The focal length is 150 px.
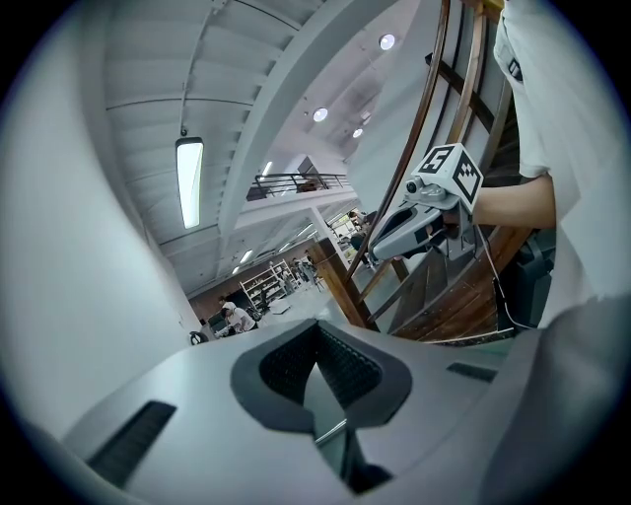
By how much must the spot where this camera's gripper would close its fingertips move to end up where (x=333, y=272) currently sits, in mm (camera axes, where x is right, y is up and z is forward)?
(142, -138, 1052)

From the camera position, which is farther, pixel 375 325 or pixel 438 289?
pixel 375 325

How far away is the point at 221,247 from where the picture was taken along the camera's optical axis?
3.430 m

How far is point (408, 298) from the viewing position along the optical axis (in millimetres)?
1457

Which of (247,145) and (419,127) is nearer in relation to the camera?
(419,127)

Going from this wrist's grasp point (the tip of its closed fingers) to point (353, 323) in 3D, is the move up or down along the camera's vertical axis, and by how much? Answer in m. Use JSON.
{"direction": "down", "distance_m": 0.606}

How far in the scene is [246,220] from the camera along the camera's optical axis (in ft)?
9.472

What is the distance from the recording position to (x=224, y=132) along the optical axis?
1043 mm

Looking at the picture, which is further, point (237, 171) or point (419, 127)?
point (237, 171)

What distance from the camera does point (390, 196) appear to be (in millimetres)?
745

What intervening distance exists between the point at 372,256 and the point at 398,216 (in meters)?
0.085

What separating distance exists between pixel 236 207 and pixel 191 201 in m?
0.909

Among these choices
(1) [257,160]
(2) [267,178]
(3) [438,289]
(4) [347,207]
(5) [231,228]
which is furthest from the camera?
(4) [347,207]

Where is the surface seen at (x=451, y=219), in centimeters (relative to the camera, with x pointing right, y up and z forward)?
(18.2, 3.9, 15.6)

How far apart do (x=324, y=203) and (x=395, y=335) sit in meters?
4.093

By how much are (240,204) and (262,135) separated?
1156 millimetres

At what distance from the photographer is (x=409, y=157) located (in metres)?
0.613

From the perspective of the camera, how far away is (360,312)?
45.75 inches

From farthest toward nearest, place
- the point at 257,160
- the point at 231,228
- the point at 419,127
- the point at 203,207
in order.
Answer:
1. the point at 231,228
2. the point at 203,207
3. the point at 257,160
4. the point at 419,127

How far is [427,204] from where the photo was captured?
6.94 inches

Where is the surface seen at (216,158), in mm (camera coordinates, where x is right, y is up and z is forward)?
(-1040, 956, 1261)

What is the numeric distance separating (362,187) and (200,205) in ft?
7.953

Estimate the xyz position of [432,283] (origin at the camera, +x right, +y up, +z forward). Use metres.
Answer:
(1.017, -0.304, 1.075)

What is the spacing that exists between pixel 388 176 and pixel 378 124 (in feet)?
2.490

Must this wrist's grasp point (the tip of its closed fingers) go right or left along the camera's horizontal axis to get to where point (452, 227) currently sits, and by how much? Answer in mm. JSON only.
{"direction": "right", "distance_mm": 185}

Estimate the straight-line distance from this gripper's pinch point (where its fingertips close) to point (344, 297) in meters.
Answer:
1.151

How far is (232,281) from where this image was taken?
17.706 ft
